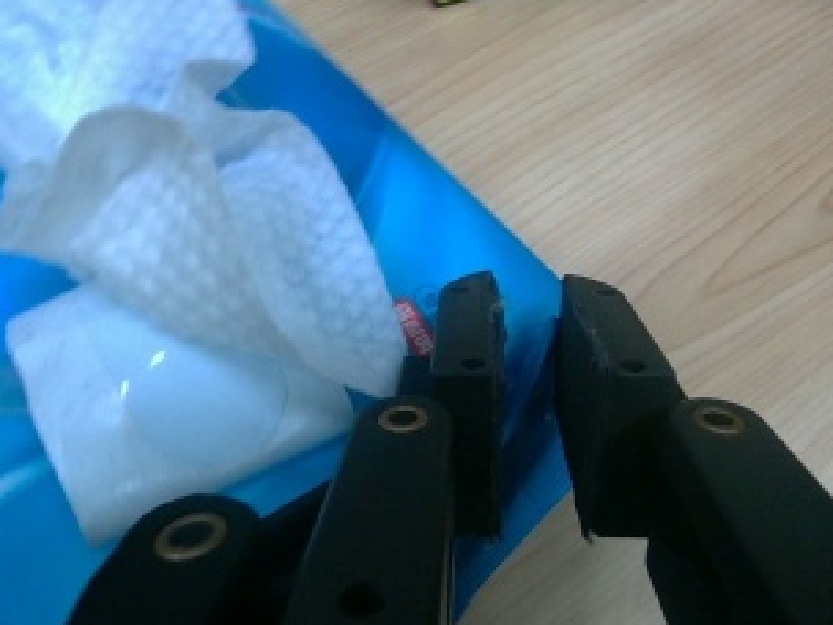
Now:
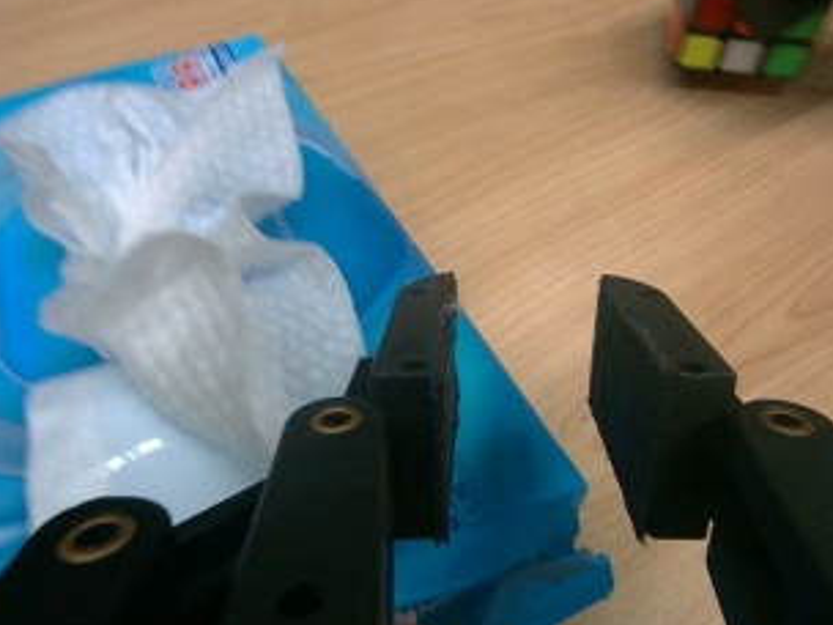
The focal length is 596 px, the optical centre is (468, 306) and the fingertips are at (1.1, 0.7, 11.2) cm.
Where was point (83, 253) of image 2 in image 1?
[21, 165]
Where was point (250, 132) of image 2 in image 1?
out of view
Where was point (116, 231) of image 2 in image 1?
[55, 140]
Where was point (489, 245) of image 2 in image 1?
[482, 146]
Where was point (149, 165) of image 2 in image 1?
[71, 59]
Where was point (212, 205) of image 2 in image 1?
[155, 93]
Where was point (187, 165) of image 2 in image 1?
[115, 51]
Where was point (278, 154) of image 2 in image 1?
[217, 20]
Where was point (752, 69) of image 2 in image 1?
out of view
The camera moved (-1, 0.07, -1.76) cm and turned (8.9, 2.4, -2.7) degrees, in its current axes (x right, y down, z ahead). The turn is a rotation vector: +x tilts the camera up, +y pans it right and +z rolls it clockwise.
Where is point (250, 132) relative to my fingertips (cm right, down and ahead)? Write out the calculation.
Same point in image 1: out of view, so can't triangulate
Depth ≈ 13.8 cm
Right of the camera = (x - centre x) × depth / focal length = (250 - 468) × 13.8 / 596 = -5.0 cm
Down from the camera = (y - centre y) × depth / focal length = (132 - 306) × 13.8 / 596 = -4.0 cm
Offset = (right, down, depth) - fingertips = (-5.0, -4.0, 13.8) - (1.1, 0.7, 11.2) = (-6.1, -4.7, 2.6) cm
Between the fingers? no
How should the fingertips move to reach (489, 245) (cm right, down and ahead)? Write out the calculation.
Same point in image 1: (482, 146)
Lens distortion: small
Corrected for the turn = (482, 146) rotated by (-8.9, -2.4, 2.7) degrees = (462, 242)
Disparity in x = 462 - 489 = -27 px
Pixels from centre = 462 - 468 = -6 px
Depth = (focal length × move right - pixels from centre × move ahead) / disparity = (596 × (-1) - (-6) × (-1.76)) / (-27) = (-596 - 10.56) / (-27) = -606.56 / (-27) = 22.5 cm
Right of the camera = (x - centre x) × depth / focal length = (489 - 468) × 22.5 / 596 = 0.8 cm
Down from the camera = (y - centre y) × depth / focal length = (245 - 306) × 22.5 / 596 = -2.3 cm
Offset = (right, down, depth) - fingertips = (0.8, -2.3, 22.5) - (1.1, 0.7, 11.2) = (-0.3, -3.0, 11.3) cm
Between the fingers? no
